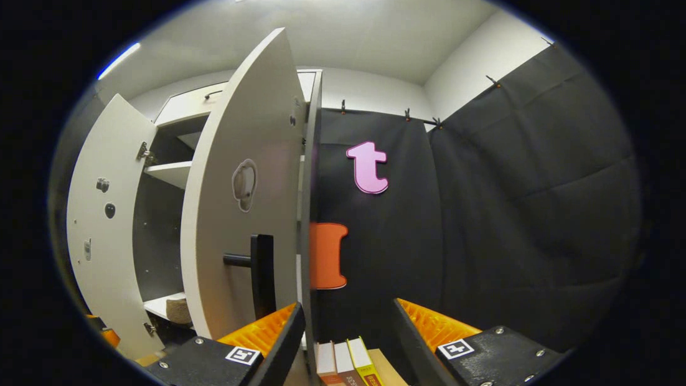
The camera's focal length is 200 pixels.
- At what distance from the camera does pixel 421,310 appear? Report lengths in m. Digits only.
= 0.100
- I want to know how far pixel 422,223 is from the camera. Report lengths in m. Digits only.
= 0.815
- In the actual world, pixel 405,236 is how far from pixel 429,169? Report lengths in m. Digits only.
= 0.402
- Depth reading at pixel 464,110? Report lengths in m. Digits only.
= 0.797
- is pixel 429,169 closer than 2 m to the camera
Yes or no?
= Yes
